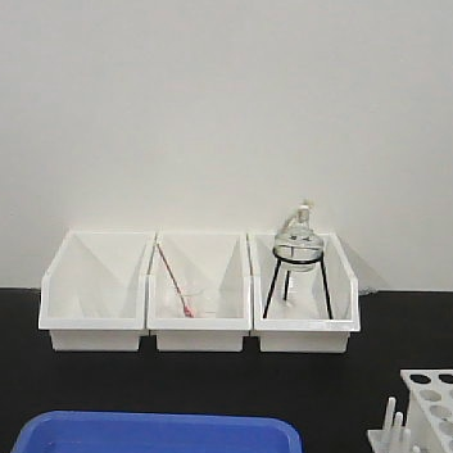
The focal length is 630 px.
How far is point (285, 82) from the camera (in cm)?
100.0
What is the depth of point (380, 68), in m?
0.992
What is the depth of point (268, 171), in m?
1.056
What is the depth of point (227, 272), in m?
1.123
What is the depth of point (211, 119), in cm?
102.5
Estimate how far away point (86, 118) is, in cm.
102.8
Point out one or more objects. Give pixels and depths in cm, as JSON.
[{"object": "glass flask on tripod", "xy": [299, 247], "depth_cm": 100.5}, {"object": "red glass thermometer", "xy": [188, 311], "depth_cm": 103.9}]
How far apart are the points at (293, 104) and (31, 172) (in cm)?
44.8
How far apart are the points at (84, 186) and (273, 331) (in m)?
0.413
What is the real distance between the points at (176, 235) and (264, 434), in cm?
44.4
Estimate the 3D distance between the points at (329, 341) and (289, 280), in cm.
19.8
